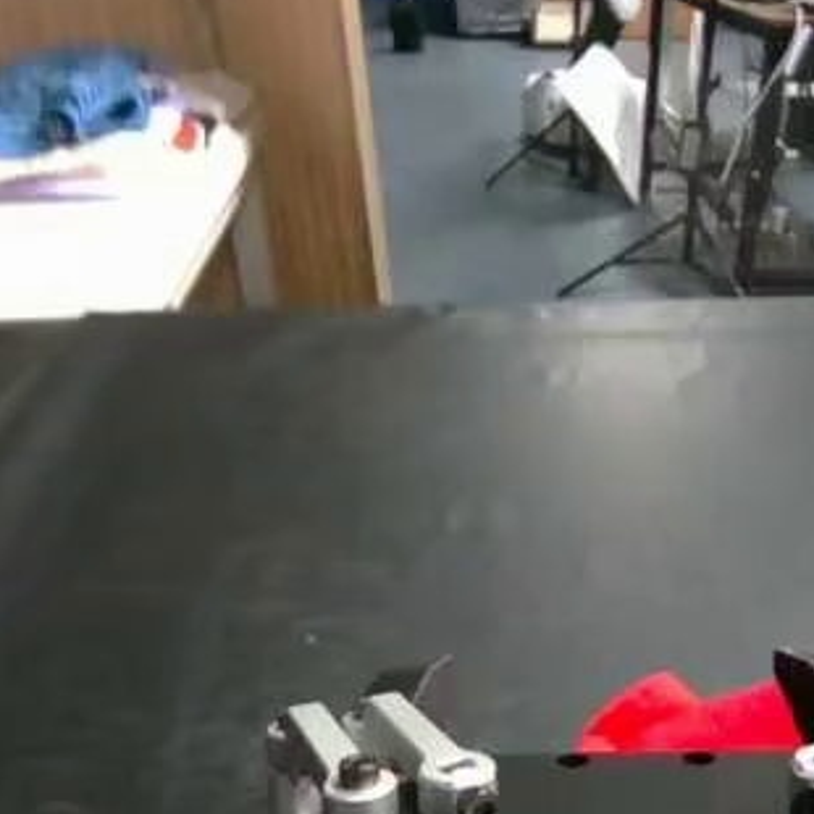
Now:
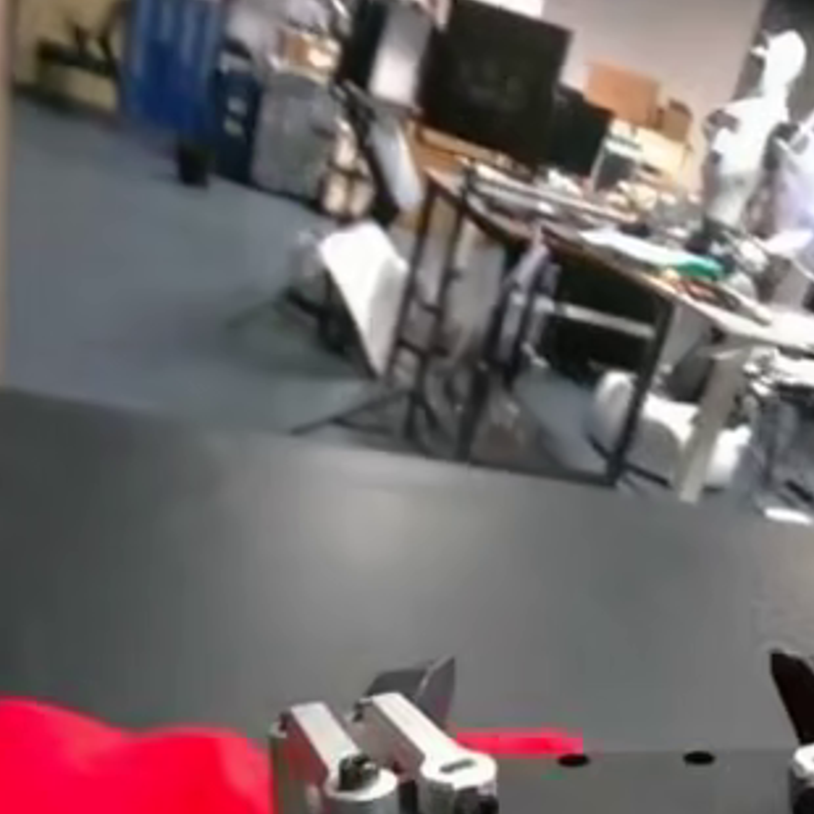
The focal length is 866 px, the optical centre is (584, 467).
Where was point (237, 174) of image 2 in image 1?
[445, 27]
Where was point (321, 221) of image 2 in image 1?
[539, 55]
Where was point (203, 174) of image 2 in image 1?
[417, 36]
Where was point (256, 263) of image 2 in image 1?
[488, 115]
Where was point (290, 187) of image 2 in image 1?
[497, 27]
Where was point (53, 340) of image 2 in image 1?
hidden
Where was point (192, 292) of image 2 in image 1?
[446, 161]
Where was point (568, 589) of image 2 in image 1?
out of view
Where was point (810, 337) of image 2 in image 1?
out of view
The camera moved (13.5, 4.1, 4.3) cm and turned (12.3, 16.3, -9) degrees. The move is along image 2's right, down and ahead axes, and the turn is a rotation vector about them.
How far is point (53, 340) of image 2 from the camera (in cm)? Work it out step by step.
In image 1: hidden, so can't triangulate
Estimated depth ≈ 261.4 cm
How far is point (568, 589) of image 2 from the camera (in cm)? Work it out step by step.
In image 1: out of view, so can't triangulate
Estimated depth ≈ 51.5 cm
